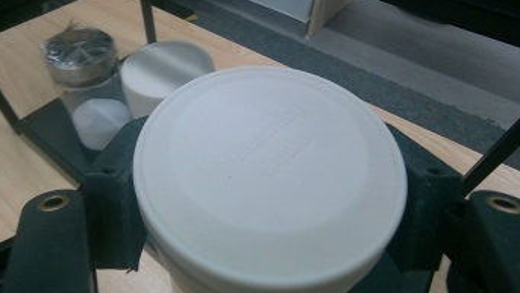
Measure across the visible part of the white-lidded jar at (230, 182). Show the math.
True size ~ 5.8 cm
Opposite edges: (135, 182), (405, 182)
Size in the image = 405 - 135 = 270 px
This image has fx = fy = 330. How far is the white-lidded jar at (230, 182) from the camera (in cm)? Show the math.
Distance = focal length * true size / size in the image = 330 * 5.8 / 270 = 7.1 cm
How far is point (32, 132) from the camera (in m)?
0.36
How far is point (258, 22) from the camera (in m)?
1.81
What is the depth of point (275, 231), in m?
0.06
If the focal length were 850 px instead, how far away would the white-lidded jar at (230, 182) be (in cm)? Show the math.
Distance = focal length * true size / size in the image = 850 * 5.8 / 270 = 18.3 cm
